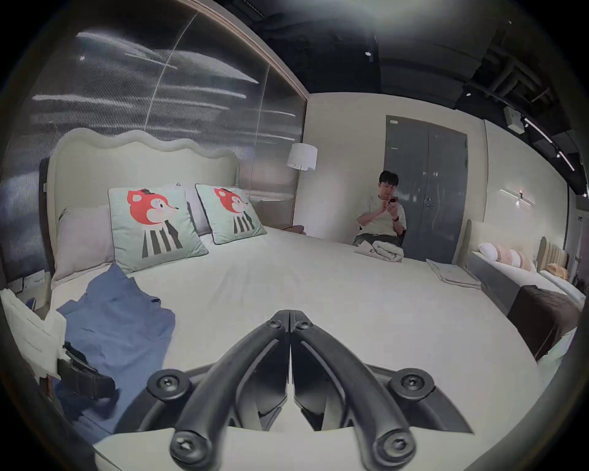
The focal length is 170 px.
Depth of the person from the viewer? ~148.6 cm
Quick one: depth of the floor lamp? ~198.3 cm
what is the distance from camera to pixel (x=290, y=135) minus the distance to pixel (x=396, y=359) ~209.4 cm
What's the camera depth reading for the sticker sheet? not in frame
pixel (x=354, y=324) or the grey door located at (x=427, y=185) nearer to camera pixel (x=354, y=324)
